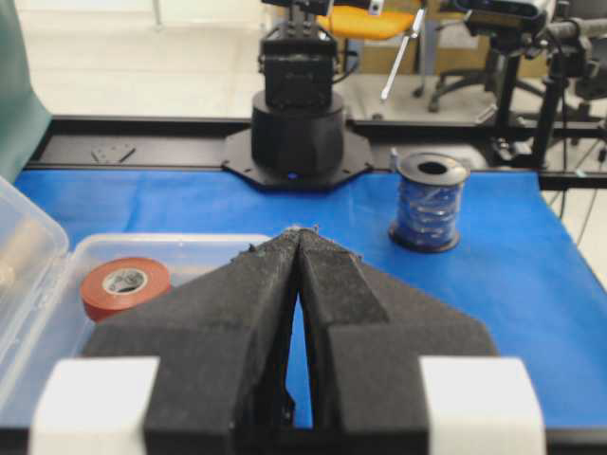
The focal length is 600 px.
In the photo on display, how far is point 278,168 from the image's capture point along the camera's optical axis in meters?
0.726

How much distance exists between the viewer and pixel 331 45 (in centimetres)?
66.1

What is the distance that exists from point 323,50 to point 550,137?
36.3cm

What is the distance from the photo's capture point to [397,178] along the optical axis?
0.741m

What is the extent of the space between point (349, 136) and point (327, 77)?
16.2cm

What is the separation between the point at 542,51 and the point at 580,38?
0.212 ft

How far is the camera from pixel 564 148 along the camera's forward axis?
0.896m

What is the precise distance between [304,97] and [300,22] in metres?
0.083

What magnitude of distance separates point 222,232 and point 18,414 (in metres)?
0.289

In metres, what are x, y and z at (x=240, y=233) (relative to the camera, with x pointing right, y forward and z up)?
(-0.055, 0.631, -0.010)

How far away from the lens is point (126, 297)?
0.418 meters

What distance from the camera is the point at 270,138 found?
71.1cm

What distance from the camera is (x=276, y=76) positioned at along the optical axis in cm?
67.2

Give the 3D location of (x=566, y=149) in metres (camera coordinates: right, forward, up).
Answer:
(0.409, 0.899, 0.111)

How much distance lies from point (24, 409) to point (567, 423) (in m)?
0.383

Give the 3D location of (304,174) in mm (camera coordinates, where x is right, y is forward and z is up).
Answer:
(15, 724, 59)

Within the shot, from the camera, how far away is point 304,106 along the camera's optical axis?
69.7 cm

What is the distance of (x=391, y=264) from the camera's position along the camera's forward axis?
23.22 inches
